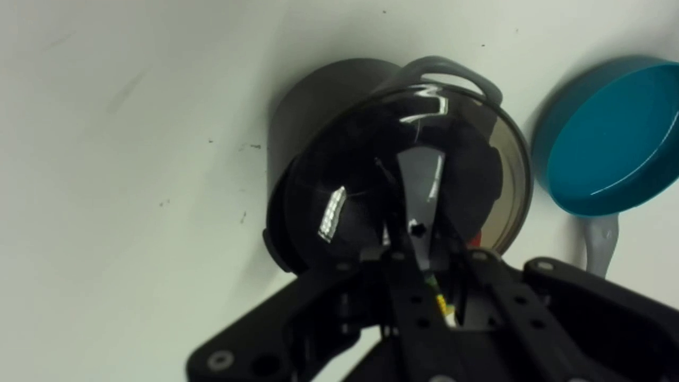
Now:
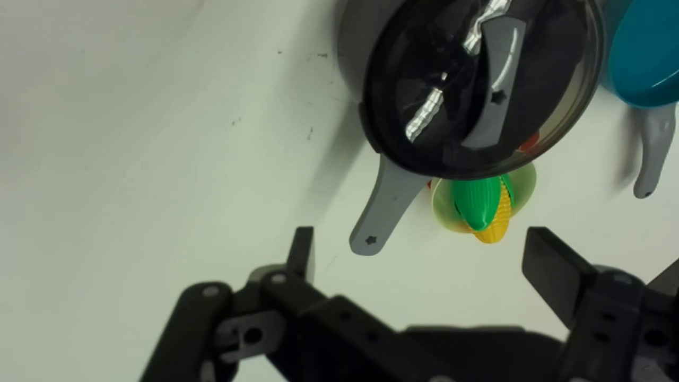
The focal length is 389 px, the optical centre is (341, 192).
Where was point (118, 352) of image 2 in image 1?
out of view
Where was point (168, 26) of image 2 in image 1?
[93, 112]
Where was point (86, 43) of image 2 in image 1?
[3, 123]
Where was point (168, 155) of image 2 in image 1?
[91, 230]
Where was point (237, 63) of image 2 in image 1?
[166, 150]
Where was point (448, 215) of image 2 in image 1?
hidden
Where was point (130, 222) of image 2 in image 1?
[48, 292]
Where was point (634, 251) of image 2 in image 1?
hidden
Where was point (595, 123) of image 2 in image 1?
[540, 223]
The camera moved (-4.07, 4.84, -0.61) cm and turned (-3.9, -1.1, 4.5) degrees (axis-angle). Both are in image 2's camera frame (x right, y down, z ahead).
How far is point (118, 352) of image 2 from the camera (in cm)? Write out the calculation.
Same point in image 1: out of view, so can't triangulate
Depth ≈ 39.2 cm
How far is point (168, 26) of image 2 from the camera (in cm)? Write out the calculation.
Same point in image 1: (93, 112)
Lens distortion: small
With the camera's turn undone = (93, 112) rotated by (3.9, 1.1, -4.5) degrees = (93, 105)
Parallax in y = 105 − 26 = 79 px
Pixels from centre = 105 − 192 = -87 px
Depth = (focal length × move down − pixels from centre × move ahead) ÷ parallax = (389 × 4.84 − (-87) × (-0.61)) ÷ 79 = (1882.76 − 53.07) ÷ 79 = 1829.69 ÷ 79 = 23.2 cm
